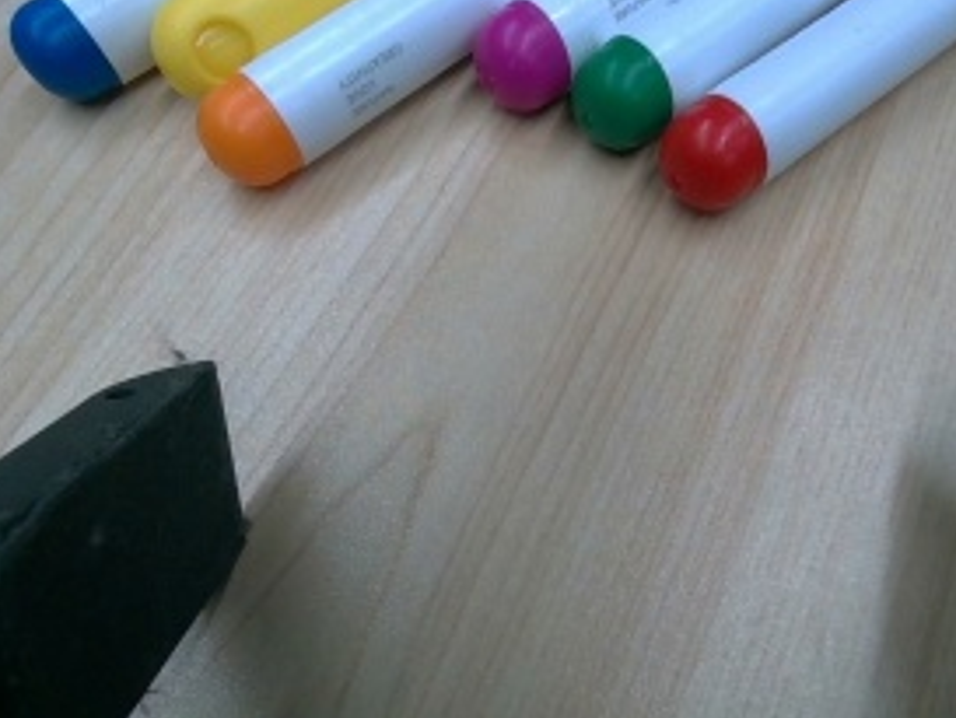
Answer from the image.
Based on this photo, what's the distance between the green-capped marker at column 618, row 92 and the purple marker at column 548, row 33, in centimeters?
About 1.4 cm apart.
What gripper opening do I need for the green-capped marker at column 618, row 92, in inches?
0.6 in wide.
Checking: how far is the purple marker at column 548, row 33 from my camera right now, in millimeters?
It's about 109 mm away.
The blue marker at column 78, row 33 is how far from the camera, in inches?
Maybe 4.3 in.
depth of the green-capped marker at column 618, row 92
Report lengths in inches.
Around 4.2 in.
